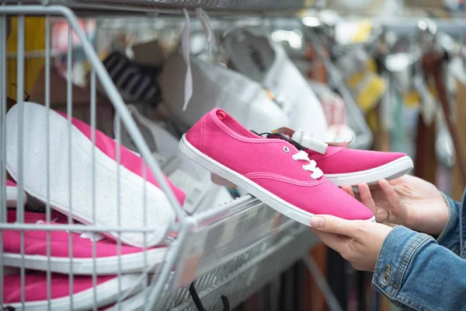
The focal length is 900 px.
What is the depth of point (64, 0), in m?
0.92
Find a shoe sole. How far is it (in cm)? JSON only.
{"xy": [246, 183], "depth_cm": 109.1}
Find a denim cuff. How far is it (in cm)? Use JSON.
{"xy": [396, 260], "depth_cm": 104.2}
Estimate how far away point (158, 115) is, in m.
1.43
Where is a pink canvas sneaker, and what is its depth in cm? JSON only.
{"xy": [268, 169], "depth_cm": 109.1}
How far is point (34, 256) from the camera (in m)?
0.95
